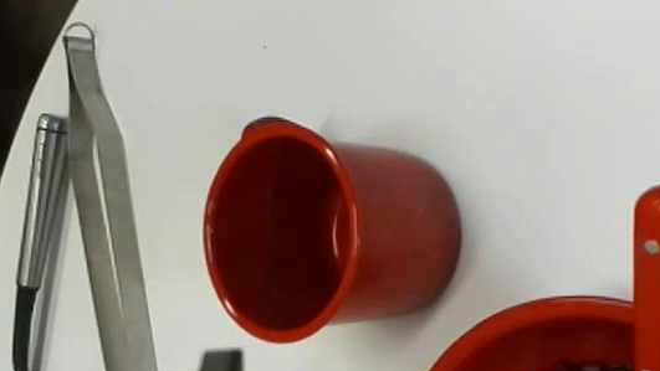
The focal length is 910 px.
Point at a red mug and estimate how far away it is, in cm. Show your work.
Pixel: (286, 214)
Endpoints: (205, 210), (450, 278)
Apparent size = sqrt((450 - 205)**2 + (278 - 210)**2) = 254 px
True size ~ 11.6 cm
Depth = focal length * true size / apparent size = 910 * 11.6 / 254 = 41.6 cm
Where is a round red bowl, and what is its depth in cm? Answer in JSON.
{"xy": [568, 329], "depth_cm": 35.7}
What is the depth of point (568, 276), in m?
0.380
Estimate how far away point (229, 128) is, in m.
0.526
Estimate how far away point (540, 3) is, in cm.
38.2
